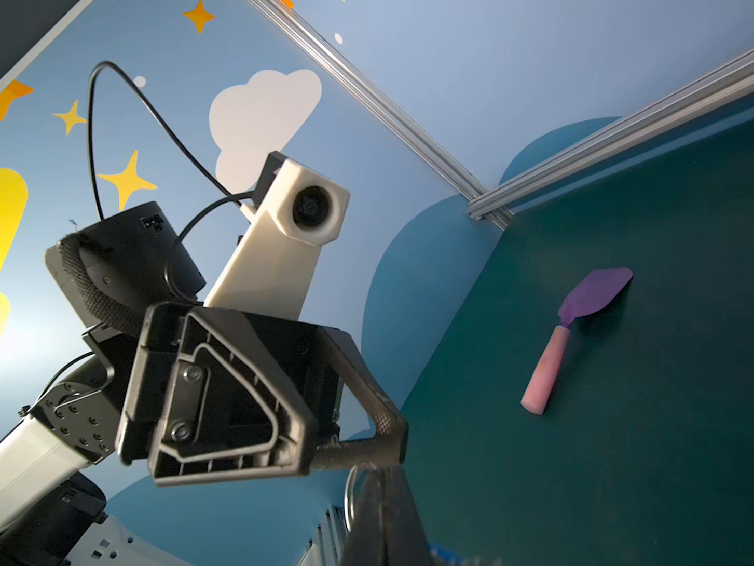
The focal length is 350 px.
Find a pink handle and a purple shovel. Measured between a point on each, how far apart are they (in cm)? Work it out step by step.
Pink handle: at (541, 383), depth ≈ 40.4 cm
Purple shovel: at (603, 283), depth ≈ 43.1 cm
Difference across the image ≈ 14.0 cm
Depth difference = 43.1 - 40.4 = 2.7 cm
Straight-line distance = √(difference across the image² + depth difference²) = √(14.0² + 2.7²) = 14.3 cm
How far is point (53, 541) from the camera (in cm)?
32.6
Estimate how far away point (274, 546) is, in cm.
70.3
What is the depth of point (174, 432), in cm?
12.6
